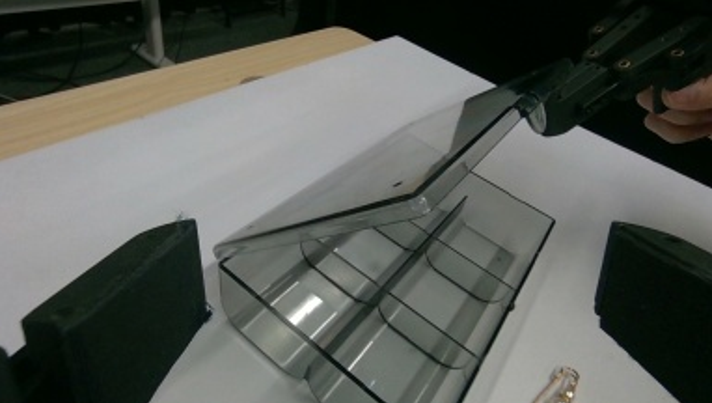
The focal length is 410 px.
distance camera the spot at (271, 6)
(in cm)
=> around 239.3 cm
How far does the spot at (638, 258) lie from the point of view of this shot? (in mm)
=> around 75 mm
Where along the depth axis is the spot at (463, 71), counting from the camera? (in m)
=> around 0.547 m
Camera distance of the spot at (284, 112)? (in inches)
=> around 15.0 in
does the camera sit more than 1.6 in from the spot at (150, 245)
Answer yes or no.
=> yes
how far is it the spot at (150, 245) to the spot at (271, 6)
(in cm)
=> around 262.9 cm
